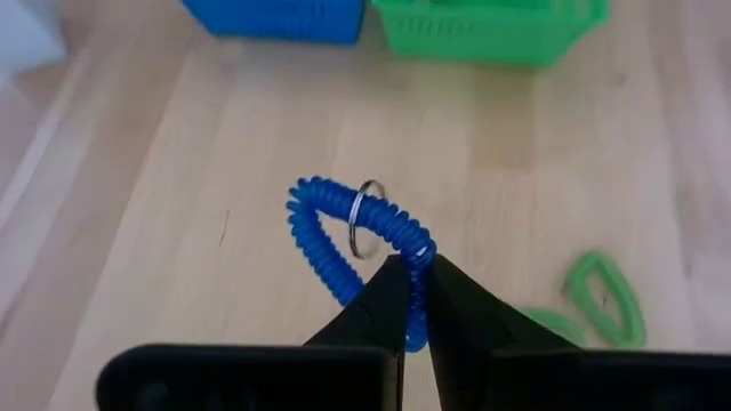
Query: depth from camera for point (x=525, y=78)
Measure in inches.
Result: 11.3in
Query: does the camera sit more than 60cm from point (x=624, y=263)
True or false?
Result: False
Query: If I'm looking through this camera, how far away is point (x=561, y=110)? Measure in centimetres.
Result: 27.7cm
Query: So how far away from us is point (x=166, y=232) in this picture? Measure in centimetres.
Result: 24.9cm
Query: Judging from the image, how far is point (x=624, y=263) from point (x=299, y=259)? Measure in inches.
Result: 8.3in
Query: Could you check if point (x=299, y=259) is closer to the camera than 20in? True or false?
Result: True
